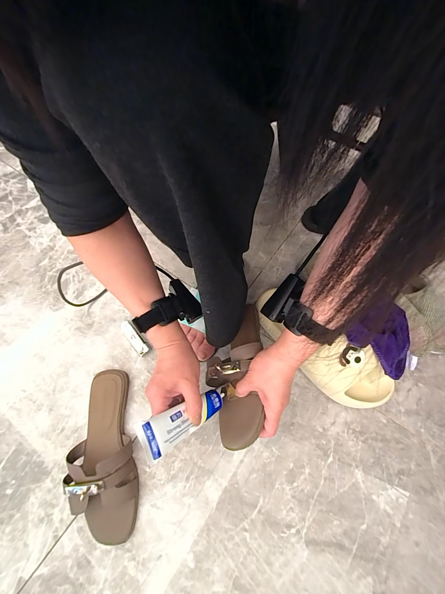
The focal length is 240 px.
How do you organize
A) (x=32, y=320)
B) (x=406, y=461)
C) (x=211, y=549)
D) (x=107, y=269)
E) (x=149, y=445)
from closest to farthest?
1. (x=149, y=445)
2. (x=107, y=269)
3. (x=211, y=549)
4. (x=406, y=461)
5. (x=32, y=320)

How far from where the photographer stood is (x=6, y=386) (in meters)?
0.434

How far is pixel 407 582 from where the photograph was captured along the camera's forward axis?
328 mm

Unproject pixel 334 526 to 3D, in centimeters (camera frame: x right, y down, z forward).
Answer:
(16.3, 33.4, 35.2)

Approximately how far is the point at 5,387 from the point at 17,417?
59 millimetres

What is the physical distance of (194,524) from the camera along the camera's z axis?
1.169ft

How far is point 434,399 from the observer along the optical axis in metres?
0.420

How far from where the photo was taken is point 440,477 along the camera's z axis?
0.373 meters

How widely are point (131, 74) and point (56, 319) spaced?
50.3cm

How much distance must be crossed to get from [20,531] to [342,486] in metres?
0.483

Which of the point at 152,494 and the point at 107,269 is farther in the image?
the point at 152,494

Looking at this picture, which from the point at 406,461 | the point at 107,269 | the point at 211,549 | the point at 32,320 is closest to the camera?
the point at 107,269

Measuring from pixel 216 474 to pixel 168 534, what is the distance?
0.328 feet

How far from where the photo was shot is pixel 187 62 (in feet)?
0.382

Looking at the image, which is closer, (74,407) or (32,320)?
(74,407)

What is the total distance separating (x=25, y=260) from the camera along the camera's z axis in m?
0.555

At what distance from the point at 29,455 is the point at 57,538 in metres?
0.125

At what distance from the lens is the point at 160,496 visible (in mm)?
370

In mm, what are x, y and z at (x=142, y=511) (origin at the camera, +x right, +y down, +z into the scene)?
(-120, 320, 361)

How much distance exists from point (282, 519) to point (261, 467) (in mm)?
68

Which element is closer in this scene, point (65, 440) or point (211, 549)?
point (211, 549)

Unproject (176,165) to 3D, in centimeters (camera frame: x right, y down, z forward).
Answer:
(-2.8, -8.0, 14.6)

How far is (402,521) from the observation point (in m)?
0.354
